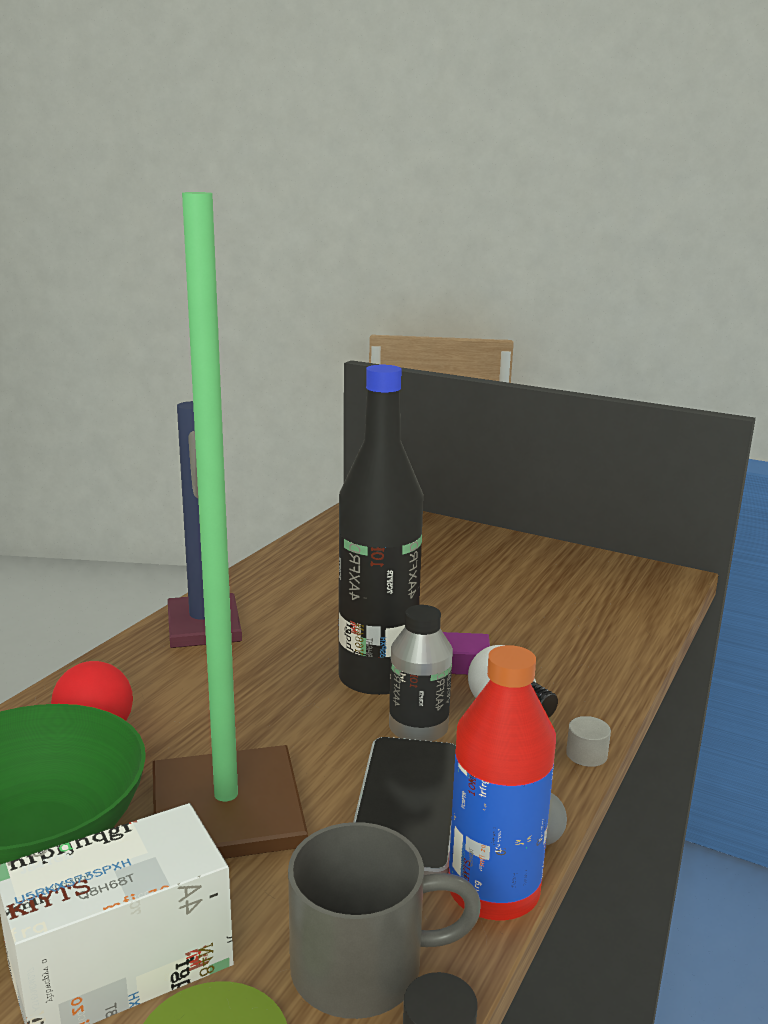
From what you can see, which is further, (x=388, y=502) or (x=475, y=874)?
(x=388, y=502)

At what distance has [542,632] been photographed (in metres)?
1.021

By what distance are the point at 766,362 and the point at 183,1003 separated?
108.32 inches

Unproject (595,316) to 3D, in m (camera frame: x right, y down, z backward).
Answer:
(0.635, -0.587, -2.895)

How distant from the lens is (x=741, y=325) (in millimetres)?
2867

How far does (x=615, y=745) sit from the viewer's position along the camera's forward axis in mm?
834

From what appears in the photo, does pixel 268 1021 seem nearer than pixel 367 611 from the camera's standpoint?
Yes

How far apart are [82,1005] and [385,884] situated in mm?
194

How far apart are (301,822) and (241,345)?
246.3cm

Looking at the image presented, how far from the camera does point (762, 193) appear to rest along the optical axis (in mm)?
2730

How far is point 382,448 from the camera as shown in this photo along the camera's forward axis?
835mm

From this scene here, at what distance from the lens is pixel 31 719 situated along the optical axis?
0.764m

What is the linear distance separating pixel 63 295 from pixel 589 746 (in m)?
2.658

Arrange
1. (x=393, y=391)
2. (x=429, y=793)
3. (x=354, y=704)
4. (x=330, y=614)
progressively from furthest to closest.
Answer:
1. (x=330, y=614)
2. (x=354, y=704)
3. (x=393, y=391)
4. (x=429, y=793)

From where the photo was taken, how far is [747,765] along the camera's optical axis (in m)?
1.948

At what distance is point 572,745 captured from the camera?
807 millimetres

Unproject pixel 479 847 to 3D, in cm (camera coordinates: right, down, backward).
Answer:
(6.2, 21.9, -62.9)
